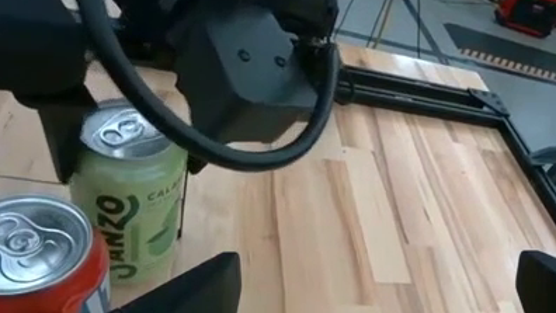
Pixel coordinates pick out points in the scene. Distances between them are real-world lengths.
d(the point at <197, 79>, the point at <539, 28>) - 4479 millimetres
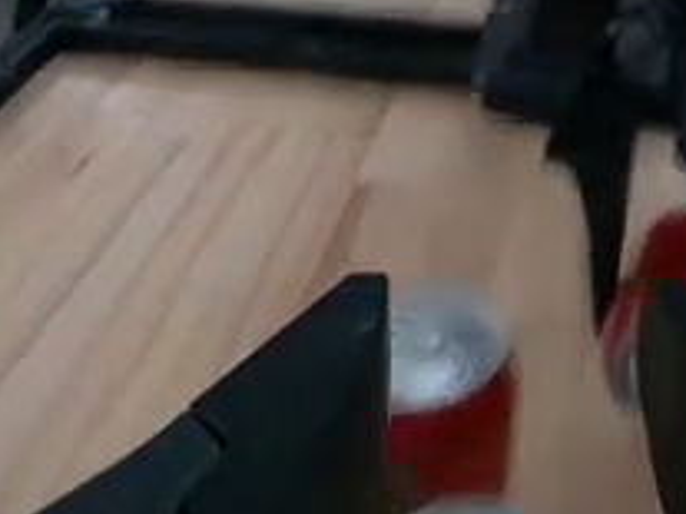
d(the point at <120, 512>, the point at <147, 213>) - 565 millimetres
